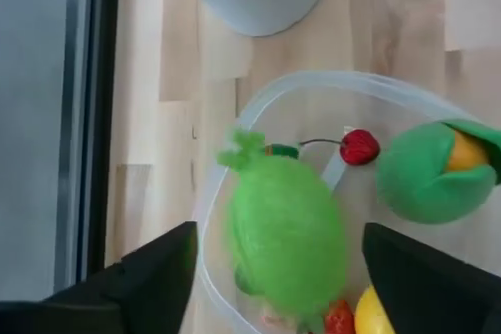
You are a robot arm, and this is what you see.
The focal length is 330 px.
Query: Give the horizontal offset in the image from the fingertips to the strawberry at (335, 324). A rough figure will do.
Result: Right 5 cm
Query: From the jaws, how far left or right is the red cherry at (359, 147)? A rough figure will do.
Result: Right 7 cm
Query: Which way is the lemon at (380, 326), left or right of the gripper jaws?
Result: Right
Query: I'm trying to aim at the yellow core at (467, 153) — tell me the sideways and up/down shift. A rough figure will do.
Result: Right 10 cm, up 1 cm
